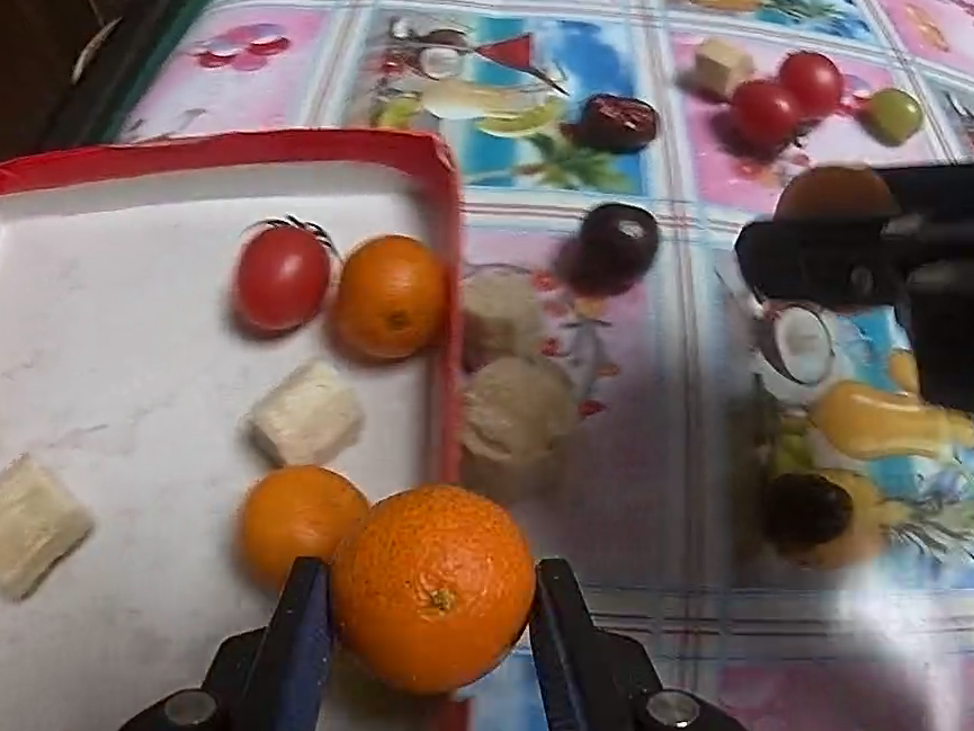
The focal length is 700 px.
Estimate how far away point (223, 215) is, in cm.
24.2
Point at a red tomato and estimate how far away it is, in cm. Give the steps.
Position in the image: (285, 263)
Edges: (274, 334), (290, 222)
Size in the image = √((290 − 274)² + (334 − 222)²) = 113 px
Physical size ≈ 3.4 cm
Depth = focal length × physical size / size in the image = 700 × 3.4 / 113 = 21.1 cm
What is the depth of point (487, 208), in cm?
24.3
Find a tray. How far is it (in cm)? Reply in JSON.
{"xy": [66, 329], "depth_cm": 22.1}
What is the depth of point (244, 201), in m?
0.246
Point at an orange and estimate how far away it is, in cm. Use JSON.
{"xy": [436, 572], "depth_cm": 10.2}
